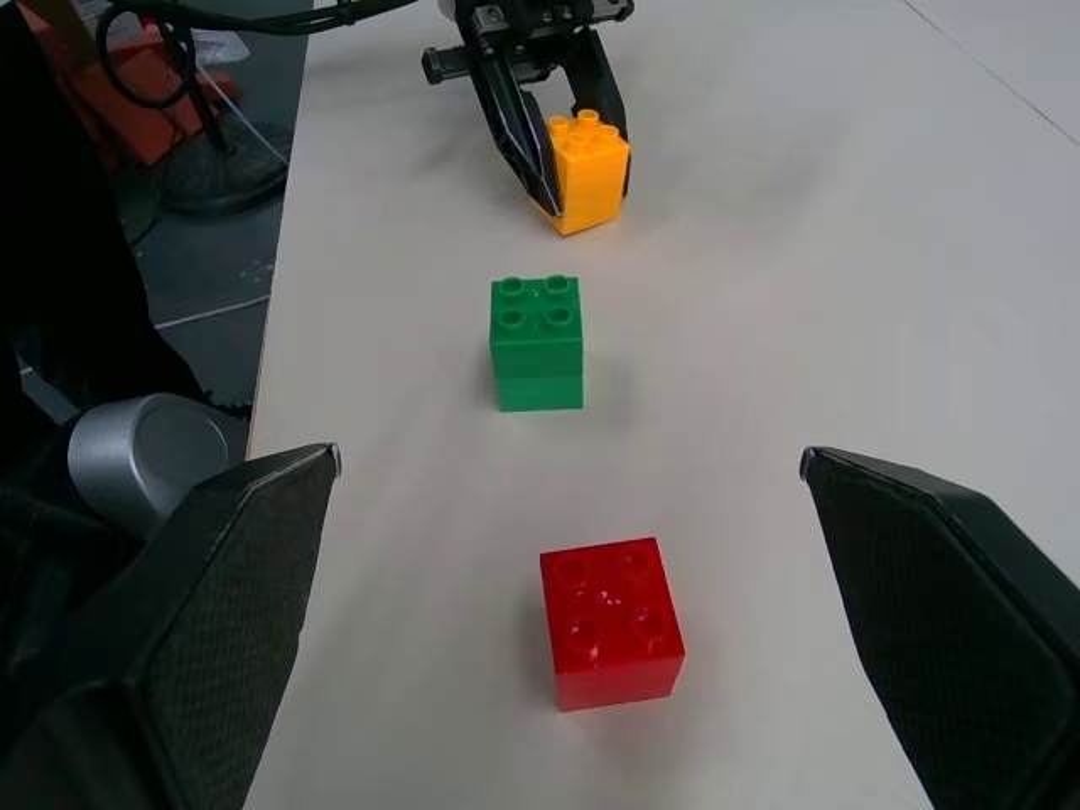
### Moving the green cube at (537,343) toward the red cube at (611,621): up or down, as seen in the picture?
Down.

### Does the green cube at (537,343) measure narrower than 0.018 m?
No.

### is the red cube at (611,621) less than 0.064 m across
Yes.

